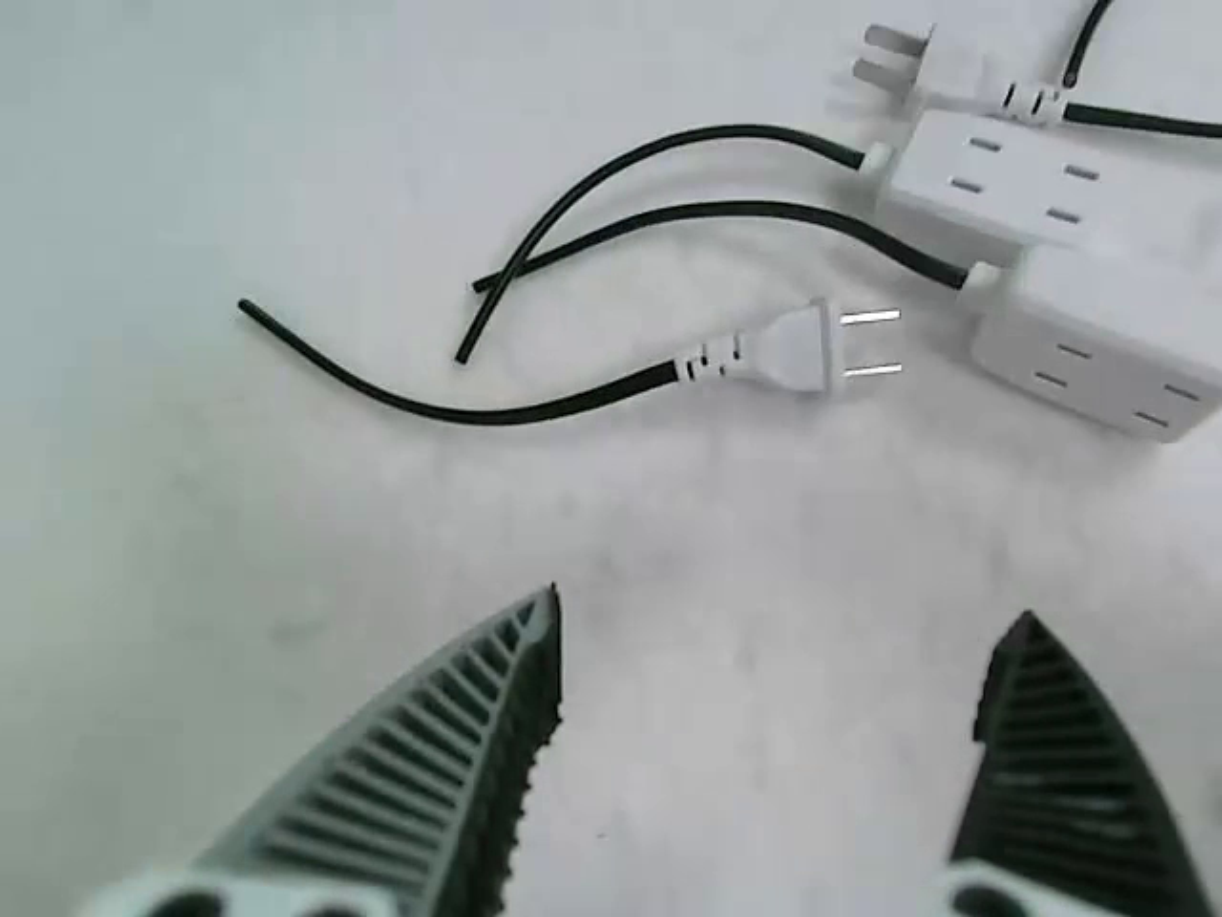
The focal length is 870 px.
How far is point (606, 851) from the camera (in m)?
0.173
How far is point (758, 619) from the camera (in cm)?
18.0
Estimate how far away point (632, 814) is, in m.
0.174
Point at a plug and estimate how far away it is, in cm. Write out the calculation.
Position in the image: (795, 352)
Edge pixels: (788, 314), (788, 390)
Span in pixels = 390 - 314 = 76 px
Actual span ~ 1.6 cm
Distance from the camera = focal length * actual span / span in pixels = 870 * 1.6 / 76 = 18.3 cm
